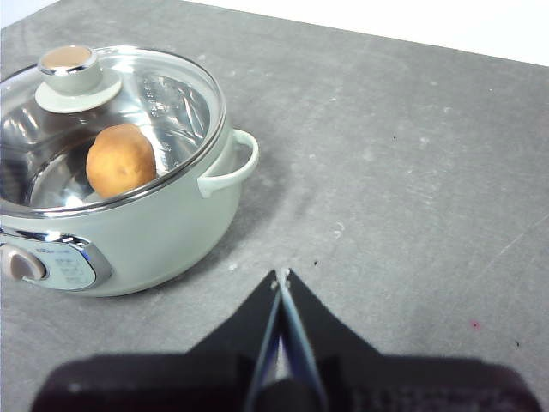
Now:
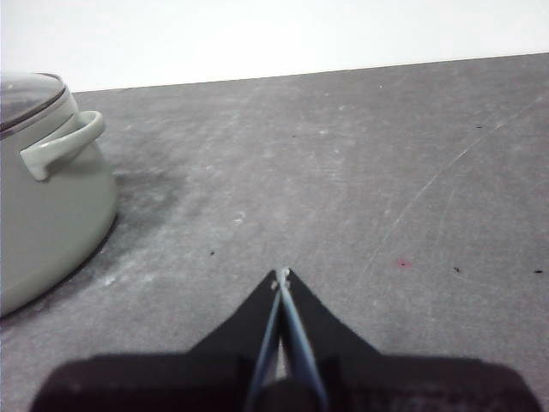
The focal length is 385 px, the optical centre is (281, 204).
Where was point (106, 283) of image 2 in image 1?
[230, 268]
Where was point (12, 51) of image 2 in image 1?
out of view
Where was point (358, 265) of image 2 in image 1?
[438, 314]
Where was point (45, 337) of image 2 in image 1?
[188, 309]
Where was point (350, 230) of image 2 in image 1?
[435, 274]
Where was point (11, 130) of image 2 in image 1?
[194, 162]
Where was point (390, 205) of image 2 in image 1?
[475, 257]
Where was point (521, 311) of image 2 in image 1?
out of view
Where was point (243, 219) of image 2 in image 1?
[342, 232]
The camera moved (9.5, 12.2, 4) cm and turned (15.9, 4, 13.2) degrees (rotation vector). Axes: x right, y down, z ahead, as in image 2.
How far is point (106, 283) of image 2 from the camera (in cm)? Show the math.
In image 1: (230, 268)
Lens distortion: small
Without the rotation = (230, 268) rotated by (-15.9, -4, -13.2) degrees = (227, 402)
Disparity in x = 227 - 106 = 121 px
Pixels from centre = 227 - 281 = -54 px
Depth = (focal length * move right - pixels from centre * move ahead) / disparity = (385 * 9.5 - (-54) * 4) / 121 = (3657.5 - (-216)) / 121 = 3873.5 / 121 = 32.0 cm
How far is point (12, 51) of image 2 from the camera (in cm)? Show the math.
In image 1: out of view, so can't triangulate
Estimated depth: about 86.7 cm
